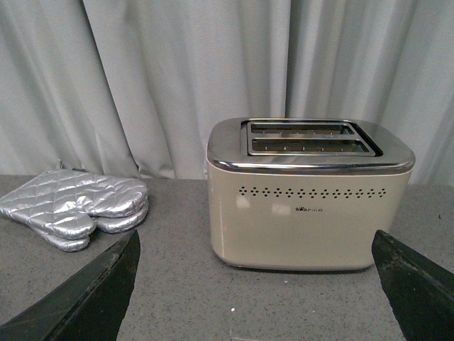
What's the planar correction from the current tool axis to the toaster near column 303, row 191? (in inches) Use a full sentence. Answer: The sideways and vertical offset from the gripper's axis to the toaster near column 303, row 191 is 3.1 in to the right and 4.3 in down.
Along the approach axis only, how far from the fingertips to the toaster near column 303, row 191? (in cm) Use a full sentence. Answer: The along-axis distance from the fingertips to the toaster near column 303, row 191 works out to 19.2 cm.
